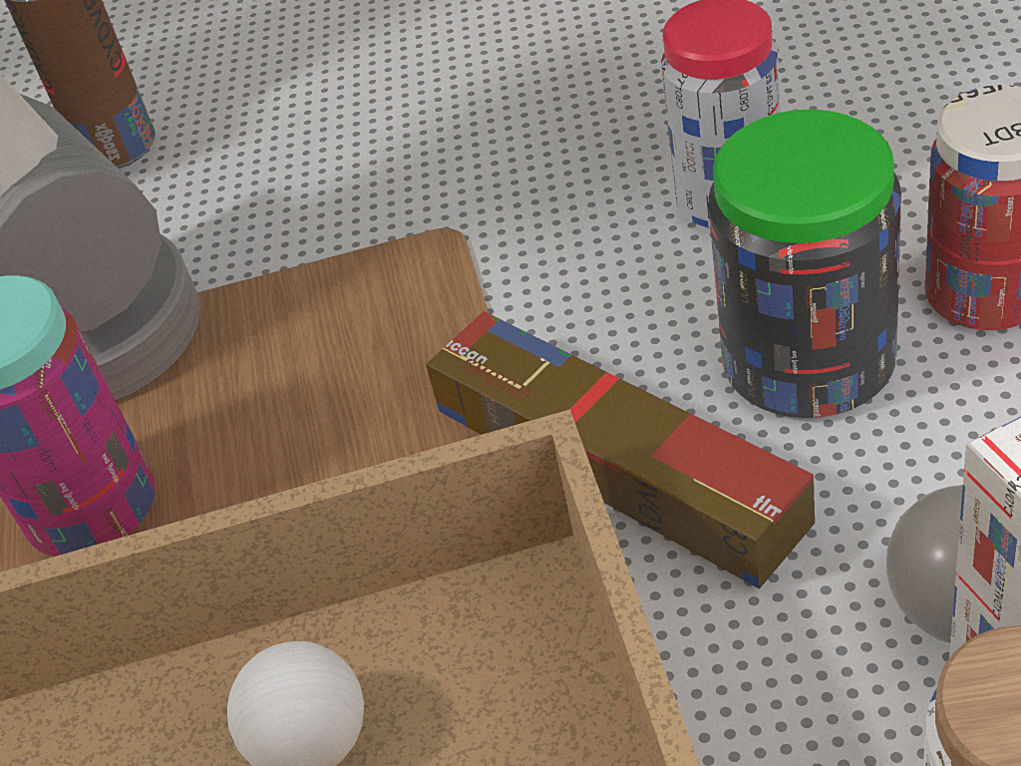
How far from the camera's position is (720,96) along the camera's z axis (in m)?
0.784

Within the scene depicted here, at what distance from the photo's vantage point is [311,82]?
1022 millimetres

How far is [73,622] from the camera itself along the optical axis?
2.240 ft

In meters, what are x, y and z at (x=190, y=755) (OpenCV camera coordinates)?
(-0.139, 0.162, 0.672)

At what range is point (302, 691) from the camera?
2.037ft

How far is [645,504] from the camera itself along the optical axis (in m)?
0.707

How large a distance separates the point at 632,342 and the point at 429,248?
5.67 inches

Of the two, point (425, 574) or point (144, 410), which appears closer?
point (425, 574)

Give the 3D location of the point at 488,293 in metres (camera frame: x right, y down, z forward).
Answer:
(-0.012, -0.049, 0.853)

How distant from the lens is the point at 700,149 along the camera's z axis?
31.99 inches

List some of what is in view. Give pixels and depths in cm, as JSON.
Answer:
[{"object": "ball", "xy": [295, 706], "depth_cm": 61.8}]

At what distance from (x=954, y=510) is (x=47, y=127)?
1.568ft

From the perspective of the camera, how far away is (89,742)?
68.5 centimetres

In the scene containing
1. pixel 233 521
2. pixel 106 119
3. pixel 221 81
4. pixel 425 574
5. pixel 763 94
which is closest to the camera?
pixel 233 521

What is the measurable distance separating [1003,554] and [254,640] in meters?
0.345

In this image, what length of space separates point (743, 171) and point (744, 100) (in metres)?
0.111

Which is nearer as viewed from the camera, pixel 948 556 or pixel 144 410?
pixel 948 556

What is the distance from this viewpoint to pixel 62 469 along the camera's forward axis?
715 mm
